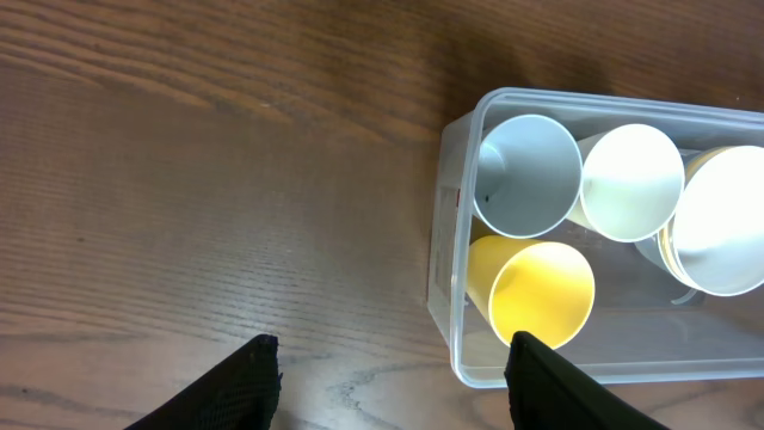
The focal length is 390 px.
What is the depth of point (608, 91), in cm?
34.1
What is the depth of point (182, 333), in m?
0.304
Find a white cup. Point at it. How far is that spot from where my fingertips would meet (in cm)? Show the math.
Where the fingertips would meet: at (381, 352), depth ≈ 9.5 cm
White cup: at (529, 161), depth ≈ 28.8 cm
Forward = object depth - fingertip depth = 28.8 - 9.5 = 19.3 cm
Right of the fingertips ≈ 10.8 cm
Down from the fingertips ≈ -7.3 cm
Distance = sqrt(forward^2 + right^2 + down^2) = sqrt(19.3^2 + 10.8^2 + (-7.3)^2) = 23.3 cm
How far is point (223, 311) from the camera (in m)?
0.307
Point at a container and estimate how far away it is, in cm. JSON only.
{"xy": [661, 333], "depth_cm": 36.6}
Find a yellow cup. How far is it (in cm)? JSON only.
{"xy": [529, 275], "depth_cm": 30.3}
